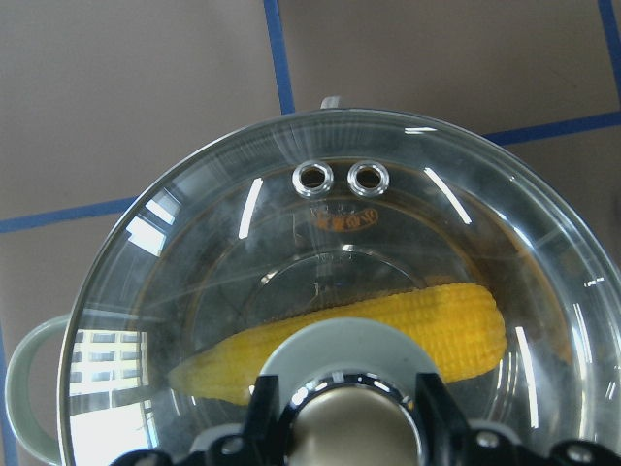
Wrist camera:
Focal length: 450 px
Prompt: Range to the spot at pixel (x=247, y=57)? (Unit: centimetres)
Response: About 33.2 cm.

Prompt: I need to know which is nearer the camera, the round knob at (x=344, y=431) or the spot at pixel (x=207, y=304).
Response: The closer one is the round knob at (x=344, y=431).

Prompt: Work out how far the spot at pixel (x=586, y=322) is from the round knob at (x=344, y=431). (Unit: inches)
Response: It comes to 4.9 in.

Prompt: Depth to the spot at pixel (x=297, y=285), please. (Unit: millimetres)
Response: I'd estimate 266 mm.

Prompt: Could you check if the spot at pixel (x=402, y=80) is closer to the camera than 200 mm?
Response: no

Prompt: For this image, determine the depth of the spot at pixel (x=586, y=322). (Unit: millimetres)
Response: Roughly 190 mm.

